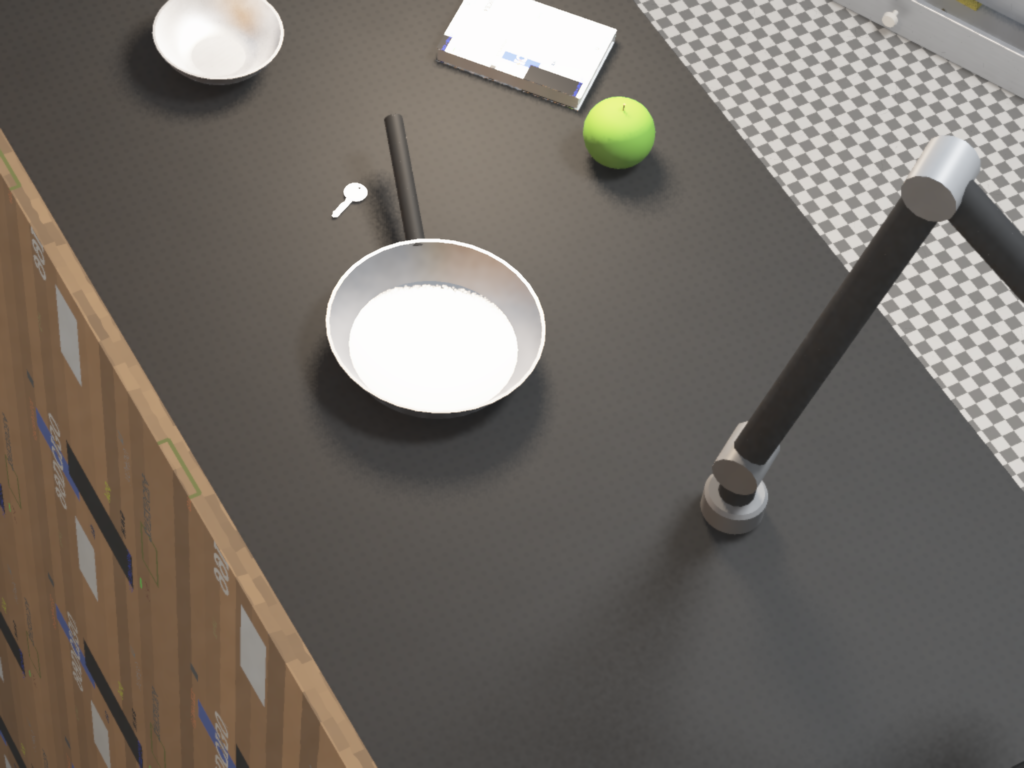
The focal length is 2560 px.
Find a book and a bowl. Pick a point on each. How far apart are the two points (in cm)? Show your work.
Book: pixel (527, 48), depth ≈ 309.6 cm
Bowl: pixel (218, 38), depth ≈ 308.5 cm
Gap in the image plane ≈ 37.2 cm
Depth gap = 309.6 - 308.5 = 1.1 cm
Straight-line distance = √(gap in the image plane² + depth gap²) = √(37.2² + 1.1²) = 37.2 cm
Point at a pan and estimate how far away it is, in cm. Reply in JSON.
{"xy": [433, 316], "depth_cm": 286.2}
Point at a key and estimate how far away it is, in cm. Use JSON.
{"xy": [351, 196], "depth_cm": 295.6}
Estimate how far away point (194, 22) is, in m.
3.083
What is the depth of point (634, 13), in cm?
317.8
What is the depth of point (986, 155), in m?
4.349
